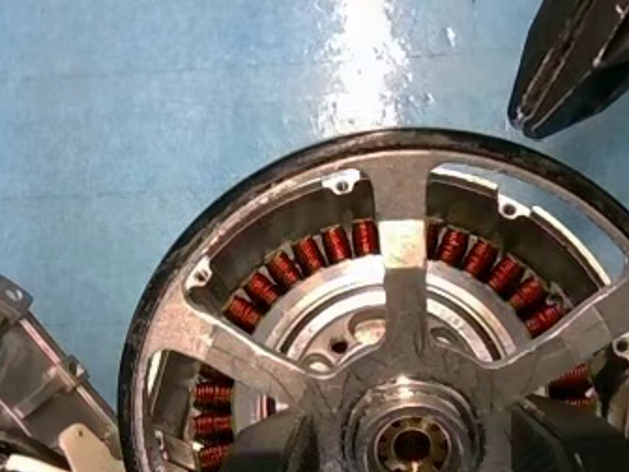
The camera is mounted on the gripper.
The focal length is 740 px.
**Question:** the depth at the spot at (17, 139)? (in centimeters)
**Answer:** 20.2 centimeters

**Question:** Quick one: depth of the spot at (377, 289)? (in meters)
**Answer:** 0.109 meters

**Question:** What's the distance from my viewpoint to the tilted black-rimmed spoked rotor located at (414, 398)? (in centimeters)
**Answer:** 9.7 centimeters

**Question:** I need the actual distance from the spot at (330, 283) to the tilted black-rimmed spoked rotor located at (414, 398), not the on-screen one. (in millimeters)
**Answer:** 22 millimeters

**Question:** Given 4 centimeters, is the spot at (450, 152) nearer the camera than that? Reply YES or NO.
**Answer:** NO

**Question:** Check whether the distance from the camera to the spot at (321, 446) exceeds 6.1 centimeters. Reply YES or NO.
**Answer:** YES

